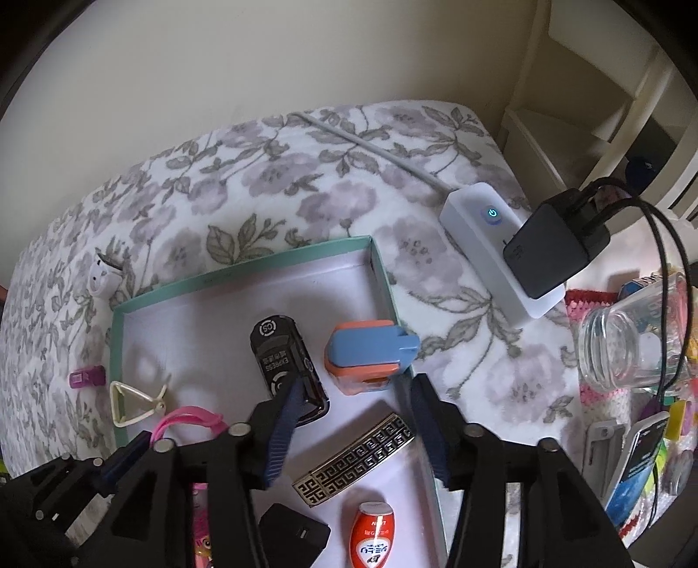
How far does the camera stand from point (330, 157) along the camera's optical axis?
240mm

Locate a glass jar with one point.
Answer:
(627,345)

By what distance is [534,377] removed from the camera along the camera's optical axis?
0.16 meters

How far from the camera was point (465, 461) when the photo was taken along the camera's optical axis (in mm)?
63

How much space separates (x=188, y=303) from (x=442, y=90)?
0.41 m

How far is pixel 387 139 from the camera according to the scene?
0.25m

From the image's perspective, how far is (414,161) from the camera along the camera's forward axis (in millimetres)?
235

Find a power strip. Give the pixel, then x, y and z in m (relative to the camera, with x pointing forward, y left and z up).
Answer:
[493, 245], at (0.169, -0.099, 0.044)

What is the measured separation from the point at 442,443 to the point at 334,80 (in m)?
0.39

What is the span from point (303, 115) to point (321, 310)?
25.3 cm

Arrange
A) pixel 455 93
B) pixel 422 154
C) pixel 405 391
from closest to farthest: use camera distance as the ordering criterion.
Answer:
pixel 405 391
pixel 422 154
pixel 455 93

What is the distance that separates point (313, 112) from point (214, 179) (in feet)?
0.49

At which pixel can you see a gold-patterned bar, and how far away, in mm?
(357, 454), 140 mm

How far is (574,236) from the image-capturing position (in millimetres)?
97

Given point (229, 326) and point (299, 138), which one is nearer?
point (229, 326)

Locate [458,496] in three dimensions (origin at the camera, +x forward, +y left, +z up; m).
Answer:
(0.140, -0.071, -0.129)

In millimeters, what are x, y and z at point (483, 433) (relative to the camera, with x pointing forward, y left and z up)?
(69, -39, -38)

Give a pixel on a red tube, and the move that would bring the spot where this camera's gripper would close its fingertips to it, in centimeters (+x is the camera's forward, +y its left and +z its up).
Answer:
(371, 537), offset (-1.3, -0.9, -10.0)

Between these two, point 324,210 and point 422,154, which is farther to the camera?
point 422,154

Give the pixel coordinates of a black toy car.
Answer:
[283,362]

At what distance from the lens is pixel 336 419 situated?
0.530 ft

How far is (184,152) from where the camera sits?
0.888ft
